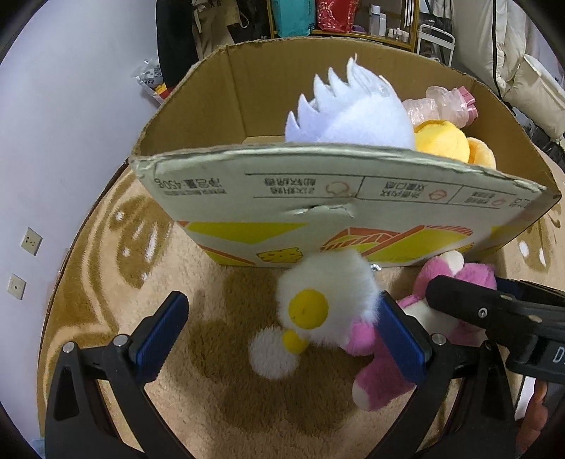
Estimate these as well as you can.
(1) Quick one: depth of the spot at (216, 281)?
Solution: approximately 147 millimetres
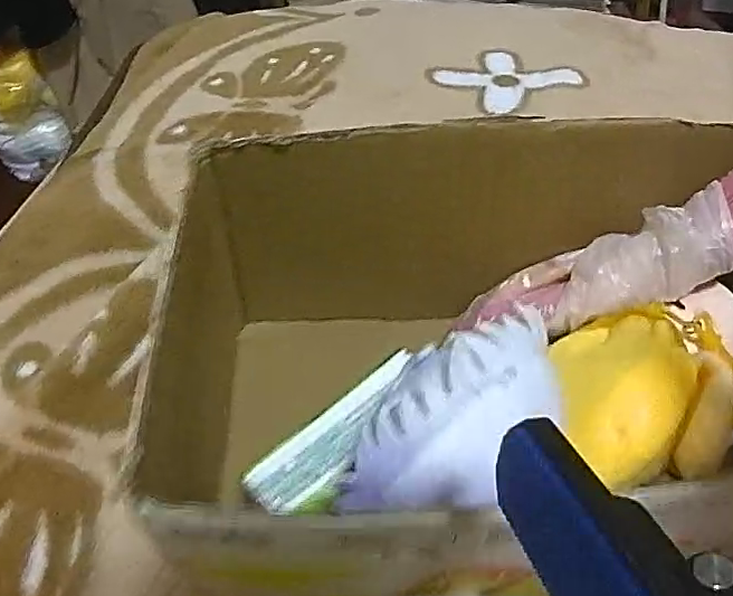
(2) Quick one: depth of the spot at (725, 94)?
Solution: approximately 462 millimetres
